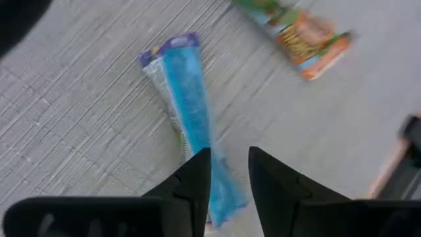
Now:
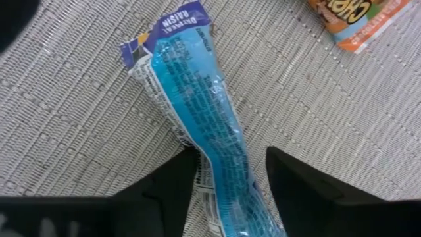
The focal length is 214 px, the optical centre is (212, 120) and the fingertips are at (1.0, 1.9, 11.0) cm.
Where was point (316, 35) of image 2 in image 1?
[283, 65]
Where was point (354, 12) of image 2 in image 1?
[306, 53]
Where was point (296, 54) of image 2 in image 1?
[269, 76]
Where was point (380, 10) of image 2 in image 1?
[325, 54]
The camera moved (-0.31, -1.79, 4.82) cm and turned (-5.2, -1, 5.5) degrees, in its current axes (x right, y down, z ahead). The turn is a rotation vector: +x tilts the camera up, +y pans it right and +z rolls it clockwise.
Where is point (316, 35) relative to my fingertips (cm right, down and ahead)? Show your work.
Same point in image 1: (283, 65)
Lens distortion: small
Without the rotation = (283, 65) rotated by (5.2, 1, -5.5) degrees = (283, 36)
Parallax in x = 283 − 316 = -33 px
Pixels from centre = 283 − 212 = 71 px
Depth = (focal length × move right − pixels from centre × move ahead) / parallax = (214 × (-0.31) − 71 × 4.82) / (-33) = (-66.34 − 342.22) / (-33) = -408.56 / (-33) = 12.4 cm
Right of the camera = (x − centre x) × depth / focal length = (316 − 212) × 12.4 / 214 = 6.0 cm
Down from the camera = (y − centre y) × depth / focal length = (35 − 120) × 12.4 / 214 = -4.9 cm
From the fingertips = (right, down, depth) − fingertips = (6.0, -4.9, 12.4) − (1.0, 1.9, 11.0) = (5.0, -6.8, 1.4) cm
Between the fingers? no
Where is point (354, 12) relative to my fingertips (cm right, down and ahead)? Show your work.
Same point in image 1: (306, 53)
Lens distortion: small
Without the rotation = (306, 53) rotated by (5.2, 1, -5.5) degrees = (306, 21)
Parallax in x = 306 − 354 = -48 px
Pixels from centre = 306 − 212 = 94 px
Depth = (focal length × move right − pixels from centre × move ahead) / parallax = (214 × (-0.31) − 94 × 4.82) / (-48) = (-66.34 − 453.08) / (-48) = -519.42 / (-48) = 10.8 cm
Right of the camera = (x − centre x) × depth / focal length = (354 − 212) × 10.8 / 214 = 7.2 cm
Down from the camera = (y − centre y) × depth / focal length = (12 − 120) × 10.8 / 214 = -5.5 cm
From the fingertips = (right, down, depth) − fingertips = (7.2, -5.5, 10.8) − (1.0, 1.9, 11.0) = (6.2, -7.4, -0.2) cm
Between the fingers? no
